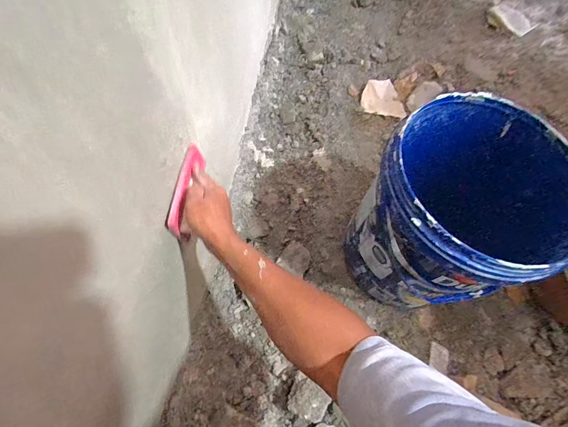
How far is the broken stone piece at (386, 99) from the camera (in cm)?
106.1
